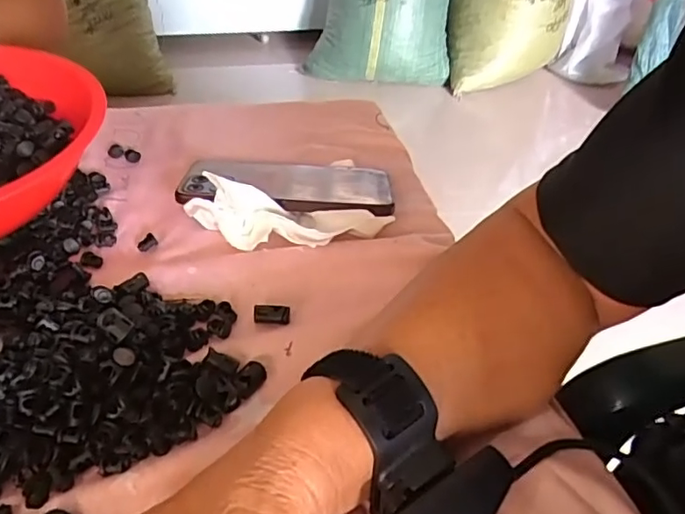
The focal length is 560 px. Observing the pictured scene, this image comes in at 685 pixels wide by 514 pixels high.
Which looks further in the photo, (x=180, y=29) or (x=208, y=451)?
(x=180, y=29)

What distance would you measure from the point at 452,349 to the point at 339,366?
5.5cm

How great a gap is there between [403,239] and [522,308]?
11.8 cm

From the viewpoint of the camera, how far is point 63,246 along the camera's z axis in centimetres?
37.0

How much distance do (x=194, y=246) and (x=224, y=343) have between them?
0.295ft

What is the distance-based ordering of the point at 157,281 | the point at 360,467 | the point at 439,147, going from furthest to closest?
the point at 439,147 > the point at 157,281 > the point at 360,467

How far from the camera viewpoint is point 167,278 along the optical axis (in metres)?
0.354

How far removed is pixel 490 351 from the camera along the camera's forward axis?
0.930 feet

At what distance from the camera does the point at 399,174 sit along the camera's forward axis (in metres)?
0.470

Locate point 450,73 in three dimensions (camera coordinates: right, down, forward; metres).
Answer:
(0.330, -0.569, 1.724)

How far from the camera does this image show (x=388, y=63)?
1630 mm

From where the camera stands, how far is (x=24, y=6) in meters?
0.615

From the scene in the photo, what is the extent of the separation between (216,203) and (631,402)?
287 mm

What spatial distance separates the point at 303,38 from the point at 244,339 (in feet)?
5.770

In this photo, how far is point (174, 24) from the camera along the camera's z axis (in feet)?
7.582

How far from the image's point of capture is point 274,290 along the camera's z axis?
36.1 centimetres

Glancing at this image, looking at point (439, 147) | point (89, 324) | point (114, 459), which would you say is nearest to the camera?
point (114, 459)

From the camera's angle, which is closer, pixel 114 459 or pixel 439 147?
pixel 114 459

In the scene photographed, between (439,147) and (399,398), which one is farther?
(439,147)

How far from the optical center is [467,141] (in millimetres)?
1732

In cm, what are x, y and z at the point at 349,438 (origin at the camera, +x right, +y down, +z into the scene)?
(0.2, 7.3, 23.2)

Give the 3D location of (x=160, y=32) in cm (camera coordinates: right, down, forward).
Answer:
(-57.8, -71.4, 166.7)
